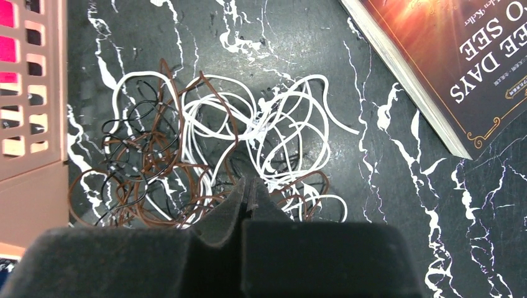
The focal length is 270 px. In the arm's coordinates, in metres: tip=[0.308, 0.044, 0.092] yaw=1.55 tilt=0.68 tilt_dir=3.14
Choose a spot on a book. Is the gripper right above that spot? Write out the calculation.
Book: at (449, 43)
Spot straight below the gripper: (254, 154)
Error right in the picture ≈ 0.144 m
Error up in the picture ≈ 0.086 m
Picture right, in the arm's axes = (cos(yaw), sin(yaw)) = (cos(1.55), sin(1.55)) = (0.021, 1.000)
Picture up, in the arm's axes = (-sin(yaw), cos(yaw)) = (-1.000, 0.021)
Move = error right · picture right + error up · picture up = 0.144 · (0.021, 1.000) + 0.086 · (-1.000, 0.021) = (-0.083, 0.146) m
Goal = tip + move = (0.308, 0.044) + (-0.083, 0.146) = (0.225, 0.190) m
Distance to move = √((-0.083)² + 0.146²) = 0.168 m
Lined up (within 0.02 m)? 0.168 ≥ 0.02, so no
